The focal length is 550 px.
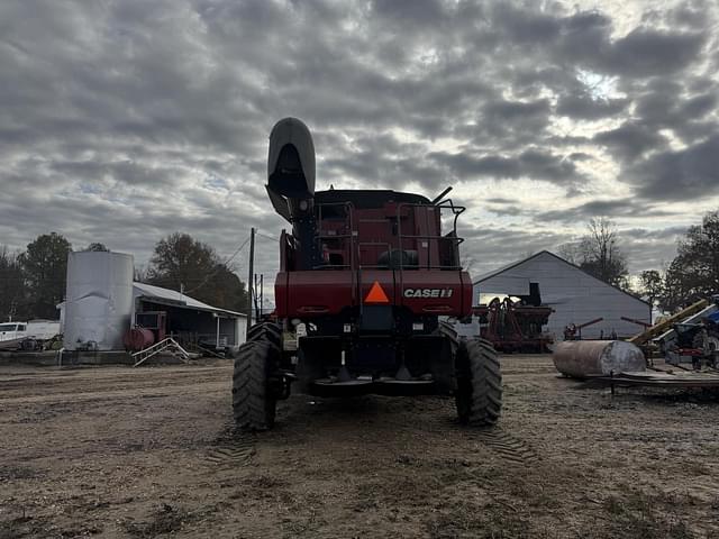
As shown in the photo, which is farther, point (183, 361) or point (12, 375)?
point (183, 361)

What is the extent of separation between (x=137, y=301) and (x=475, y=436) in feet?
80.5

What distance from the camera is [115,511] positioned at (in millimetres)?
4031

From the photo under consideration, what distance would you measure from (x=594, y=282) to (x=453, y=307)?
34.9 metres

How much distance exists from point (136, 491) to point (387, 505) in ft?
6.87

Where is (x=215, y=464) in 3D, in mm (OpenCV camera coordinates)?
(-1410, 1904, 5359)

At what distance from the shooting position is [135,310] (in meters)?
27.2

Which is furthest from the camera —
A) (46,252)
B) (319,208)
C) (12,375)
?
(46,252)

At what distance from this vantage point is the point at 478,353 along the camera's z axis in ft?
22.1

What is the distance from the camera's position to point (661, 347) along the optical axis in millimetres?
16375

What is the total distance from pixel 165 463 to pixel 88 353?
803 inches

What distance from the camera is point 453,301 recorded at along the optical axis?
6.46m

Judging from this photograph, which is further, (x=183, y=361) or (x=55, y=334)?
(x=55, y=334)

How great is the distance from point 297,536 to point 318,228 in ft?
15.9

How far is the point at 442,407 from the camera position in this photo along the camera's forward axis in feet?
29.1

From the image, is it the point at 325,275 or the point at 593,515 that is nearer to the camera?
the point at 593,515

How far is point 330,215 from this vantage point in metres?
8.17

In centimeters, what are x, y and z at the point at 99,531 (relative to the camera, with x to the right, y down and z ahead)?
(-172, 173, 363)

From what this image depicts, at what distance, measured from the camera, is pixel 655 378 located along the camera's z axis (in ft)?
31.9

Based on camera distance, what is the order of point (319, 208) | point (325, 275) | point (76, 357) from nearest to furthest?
1. point (325, 275)
2. point (319, 208)
3. point (76, 357)

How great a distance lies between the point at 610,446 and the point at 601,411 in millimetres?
2880

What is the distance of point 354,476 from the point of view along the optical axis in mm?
4844

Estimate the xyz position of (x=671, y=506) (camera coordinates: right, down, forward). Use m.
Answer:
(2.27, 1.73, 3.99)
